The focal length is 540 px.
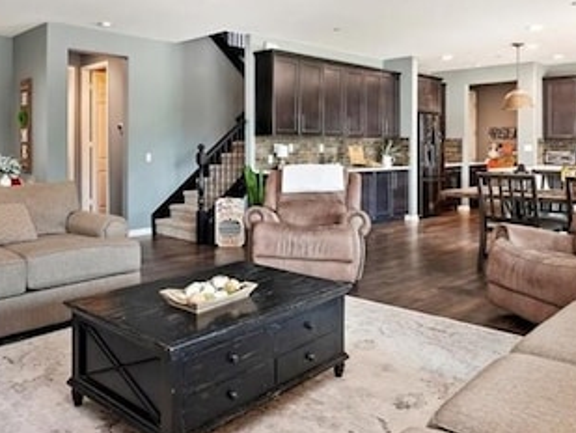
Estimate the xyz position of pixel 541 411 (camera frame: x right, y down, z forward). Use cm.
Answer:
(66, 51, 169)

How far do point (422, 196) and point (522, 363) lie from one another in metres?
8.04

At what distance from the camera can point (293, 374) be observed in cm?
265

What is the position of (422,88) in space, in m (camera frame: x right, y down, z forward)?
(2.33, -2.34, 10.09)

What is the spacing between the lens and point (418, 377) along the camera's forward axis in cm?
310

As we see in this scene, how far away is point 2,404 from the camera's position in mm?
2425

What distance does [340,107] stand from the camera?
333 inches

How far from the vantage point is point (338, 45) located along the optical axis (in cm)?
813

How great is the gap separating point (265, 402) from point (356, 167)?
21.7 feet

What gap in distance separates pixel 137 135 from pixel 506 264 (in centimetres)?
474

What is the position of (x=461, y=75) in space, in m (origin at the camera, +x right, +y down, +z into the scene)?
(3.25, -2.78, 10.99)

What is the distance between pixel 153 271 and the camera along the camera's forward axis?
5117mm

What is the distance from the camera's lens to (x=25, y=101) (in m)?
6.22

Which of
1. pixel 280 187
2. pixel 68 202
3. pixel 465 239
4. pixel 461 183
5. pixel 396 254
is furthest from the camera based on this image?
pixel 461 183

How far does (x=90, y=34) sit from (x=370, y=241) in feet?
14.4

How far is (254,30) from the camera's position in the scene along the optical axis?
6.79m

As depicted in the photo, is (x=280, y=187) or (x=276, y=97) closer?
(x=280, y=187)

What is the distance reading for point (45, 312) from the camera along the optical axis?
334 centimetres

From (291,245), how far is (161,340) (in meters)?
2.79

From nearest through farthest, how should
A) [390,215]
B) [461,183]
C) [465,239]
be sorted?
[465,239]
[390,215]
[461,183]

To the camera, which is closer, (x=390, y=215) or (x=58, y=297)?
(x=58, y=297)

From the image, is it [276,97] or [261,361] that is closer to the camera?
[261,361]

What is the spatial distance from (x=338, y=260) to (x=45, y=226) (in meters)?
2.40
